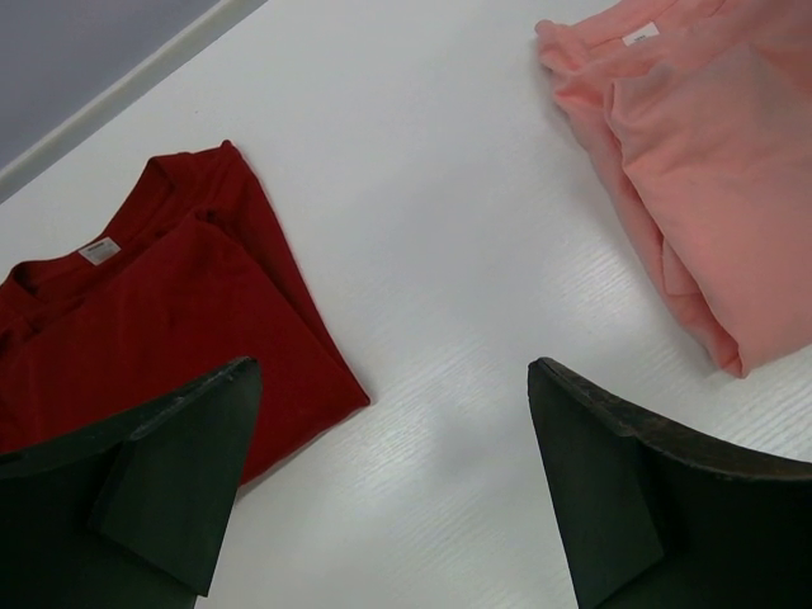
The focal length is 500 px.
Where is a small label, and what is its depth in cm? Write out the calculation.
Pixel: (103, 250)
Edges: (86, 258), (115, 244)
Size in pixels = √((115 - 86)² + (258 - 244)²) = 32 px
Real size ≈ 2.6 cm
Distance = focal length · real size / size in pixels = 500 · 2.6 / 32 = 40.6 cm
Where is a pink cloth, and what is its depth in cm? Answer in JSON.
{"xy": [692, 114], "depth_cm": 29.4}
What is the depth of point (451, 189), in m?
0.368
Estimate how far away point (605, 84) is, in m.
0.343
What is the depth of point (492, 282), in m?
0.349
